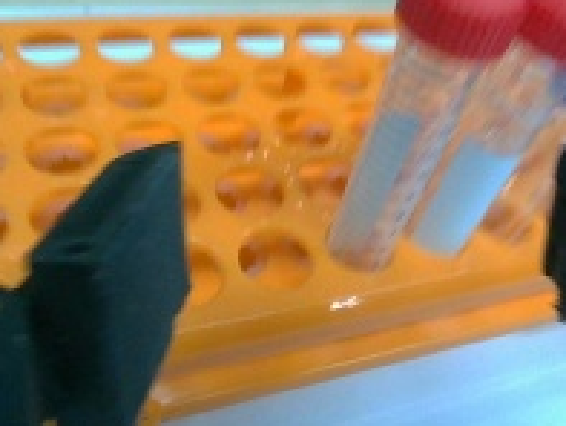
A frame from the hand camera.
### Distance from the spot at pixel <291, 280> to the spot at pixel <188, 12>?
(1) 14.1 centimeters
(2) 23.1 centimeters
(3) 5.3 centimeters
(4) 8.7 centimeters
(2)

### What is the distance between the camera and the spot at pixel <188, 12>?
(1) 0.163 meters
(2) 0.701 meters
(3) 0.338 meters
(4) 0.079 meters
(3)

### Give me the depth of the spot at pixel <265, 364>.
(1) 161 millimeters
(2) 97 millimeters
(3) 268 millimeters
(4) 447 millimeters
(1)

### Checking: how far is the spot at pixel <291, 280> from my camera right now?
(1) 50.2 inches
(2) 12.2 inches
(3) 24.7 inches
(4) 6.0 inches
(4)

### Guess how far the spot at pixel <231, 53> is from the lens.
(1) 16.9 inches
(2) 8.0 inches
(2)

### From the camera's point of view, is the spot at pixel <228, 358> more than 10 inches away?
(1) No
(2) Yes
(1)

